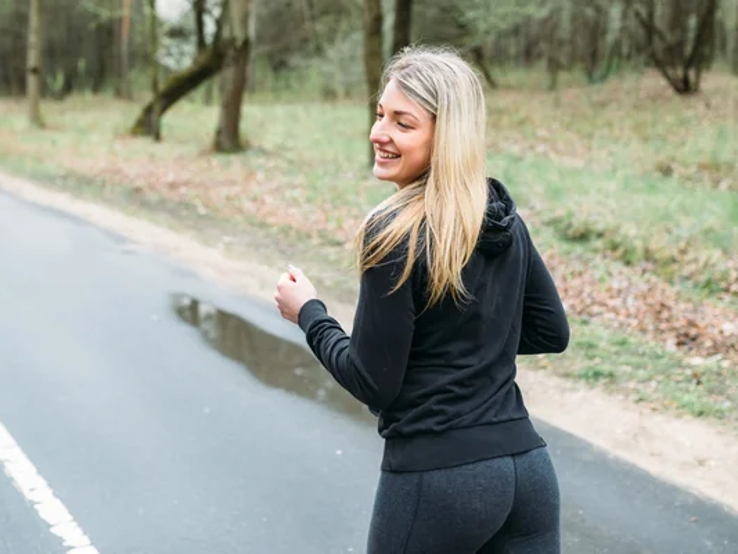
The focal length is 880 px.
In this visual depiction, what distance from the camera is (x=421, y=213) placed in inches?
80.3

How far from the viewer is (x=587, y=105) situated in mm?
26381

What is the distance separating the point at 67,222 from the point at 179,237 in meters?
2.17

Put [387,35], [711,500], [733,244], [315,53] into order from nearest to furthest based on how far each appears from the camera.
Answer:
[711,500] < [733,244] < [387,35] < [315,53]

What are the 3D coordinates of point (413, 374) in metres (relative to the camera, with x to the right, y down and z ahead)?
(0.11, 0.23, 2.10)

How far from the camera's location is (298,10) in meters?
41.6

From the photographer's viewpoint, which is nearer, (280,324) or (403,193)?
(403,193)

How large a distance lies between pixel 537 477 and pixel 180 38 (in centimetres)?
4490

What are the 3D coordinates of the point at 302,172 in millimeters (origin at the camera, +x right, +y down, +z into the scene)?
(-1347, -2119, 17818)

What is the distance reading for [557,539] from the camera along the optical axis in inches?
87.4

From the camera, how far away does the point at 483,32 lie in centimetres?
3008

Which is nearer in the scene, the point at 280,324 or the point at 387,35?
the point at 280,324

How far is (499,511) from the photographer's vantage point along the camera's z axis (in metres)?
2.08

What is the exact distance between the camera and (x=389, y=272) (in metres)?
2.00

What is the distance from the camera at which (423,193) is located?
2097mm

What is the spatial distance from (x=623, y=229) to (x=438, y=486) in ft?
31.3

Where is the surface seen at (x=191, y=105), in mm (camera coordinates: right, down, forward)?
(-7639, -7370, 37905)

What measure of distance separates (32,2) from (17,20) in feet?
96.9

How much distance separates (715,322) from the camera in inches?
318

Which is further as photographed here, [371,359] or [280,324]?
[280,324]

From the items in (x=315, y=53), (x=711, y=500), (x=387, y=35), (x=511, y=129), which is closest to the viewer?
(x=711, y=500)

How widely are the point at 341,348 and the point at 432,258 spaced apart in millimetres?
337

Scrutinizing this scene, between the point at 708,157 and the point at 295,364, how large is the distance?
11941mm
